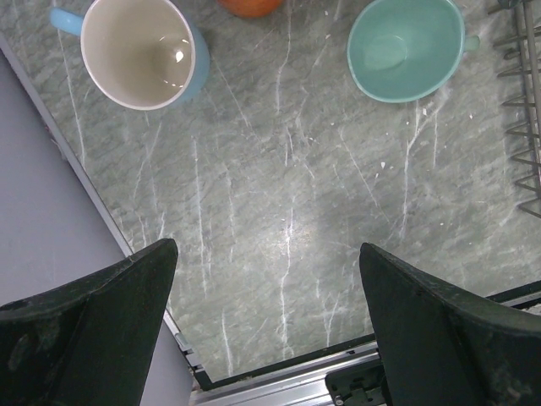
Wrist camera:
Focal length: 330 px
Query: If the light blue mug at (145,54) were pushed toward the right edge of the photo, would it get horizontally farther from the mint green mug at (407,44)?
Result: no
Query: To tow the dish rack at (522,40) closer to the centre of the photo, which side of it should the rope be tied to, right or left?
Result: left
Query: To bring the mint green mug at (407,44) within the gripper's grasp, should the gripper travel toward the camera image's left side?
Result: no
